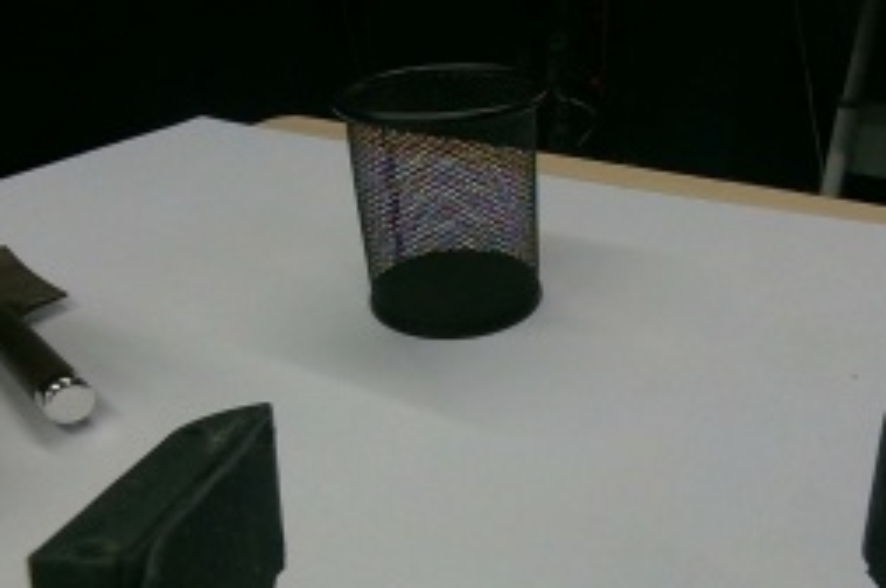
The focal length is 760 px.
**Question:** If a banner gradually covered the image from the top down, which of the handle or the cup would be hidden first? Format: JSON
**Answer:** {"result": "the cup"}

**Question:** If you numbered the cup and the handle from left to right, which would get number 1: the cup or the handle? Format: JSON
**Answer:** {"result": "the handle"}

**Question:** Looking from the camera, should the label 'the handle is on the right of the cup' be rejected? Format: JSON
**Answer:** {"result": "yes"}

